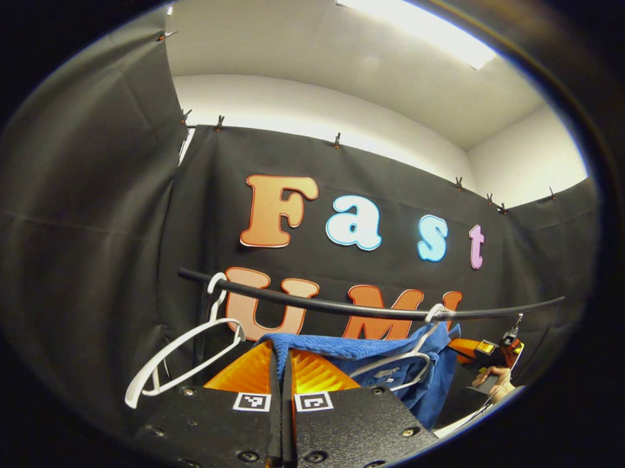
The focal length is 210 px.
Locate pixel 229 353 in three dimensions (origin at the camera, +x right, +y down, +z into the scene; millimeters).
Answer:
(-298, 521, 621)

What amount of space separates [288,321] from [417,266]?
1.858 feet

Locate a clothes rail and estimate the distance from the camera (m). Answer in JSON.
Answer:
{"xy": [323, 305], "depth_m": 0.254}

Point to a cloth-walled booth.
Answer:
[83,214]

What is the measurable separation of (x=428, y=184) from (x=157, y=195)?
1183mm

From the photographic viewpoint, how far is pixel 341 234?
2.492 feet

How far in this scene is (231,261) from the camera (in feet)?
2.206

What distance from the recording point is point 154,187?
1.816ft

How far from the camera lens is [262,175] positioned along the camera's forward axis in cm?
76.7

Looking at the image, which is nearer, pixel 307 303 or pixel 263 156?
pixel 307 303

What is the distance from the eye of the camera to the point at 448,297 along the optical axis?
2.578 ft

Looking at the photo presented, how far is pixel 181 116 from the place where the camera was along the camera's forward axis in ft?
2.062

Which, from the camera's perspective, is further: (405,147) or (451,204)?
(405,147)

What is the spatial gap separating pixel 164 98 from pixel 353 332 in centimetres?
118.7

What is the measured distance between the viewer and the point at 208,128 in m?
0.790

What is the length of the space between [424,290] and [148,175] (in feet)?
3.798

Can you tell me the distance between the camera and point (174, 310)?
23.30 inches

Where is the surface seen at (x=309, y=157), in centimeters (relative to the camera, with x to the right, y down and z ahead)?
(-0.5, -36.7, 82.9)

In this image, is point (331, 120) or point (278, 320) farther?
point (331, 120)
